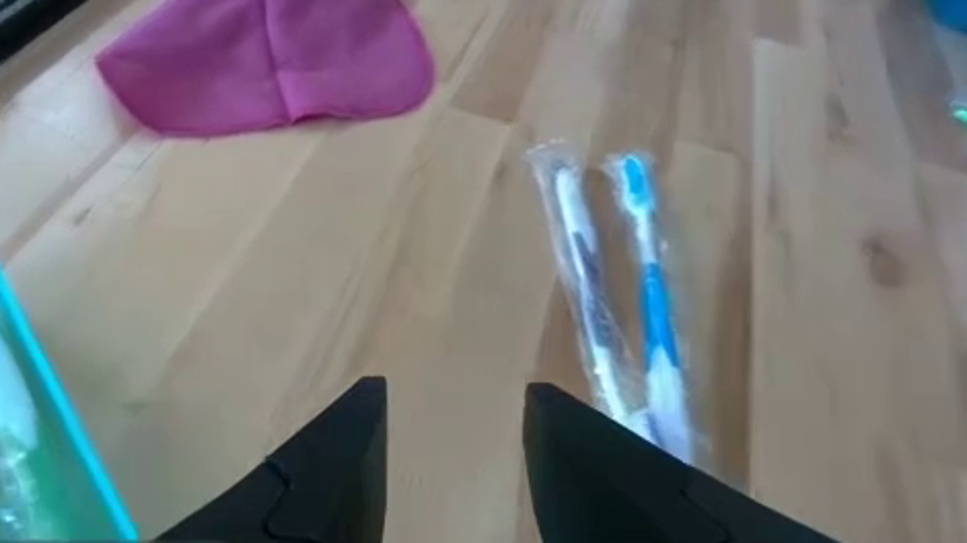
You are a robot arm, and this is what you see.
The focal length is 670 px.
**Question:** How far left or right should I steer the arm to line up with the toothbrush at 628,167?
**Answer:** It comes to 4 in right.

